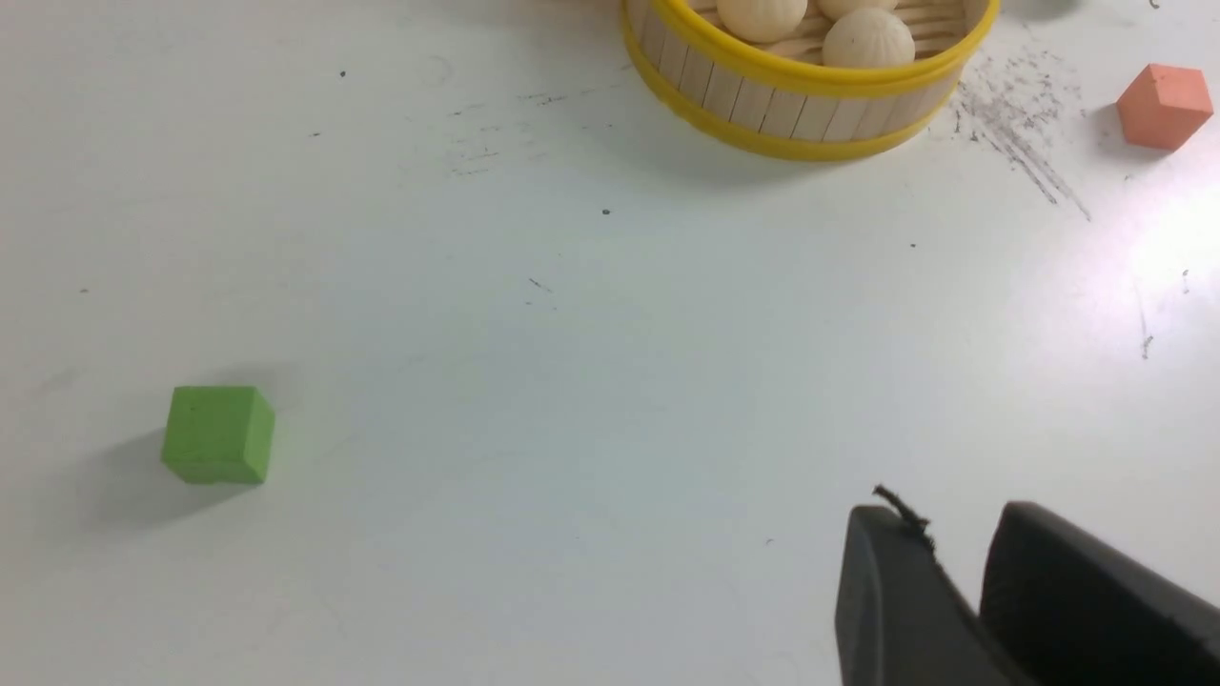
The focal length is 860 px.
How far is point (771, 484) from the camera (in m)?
0.42
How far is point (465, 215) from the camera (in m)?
0.48
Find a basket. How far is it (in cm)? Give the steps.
Location: (789, 108)
Endpoints: (644, 80), (957, 80)
Span in pixels = 957 − 644 = 313 px
Actual span ≈ 18.3 cm
Depth = focal length × actual span / span in pixels = 860 × 18.3 / 313 = 50.3 cm
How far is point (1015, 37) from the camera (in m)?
0.58
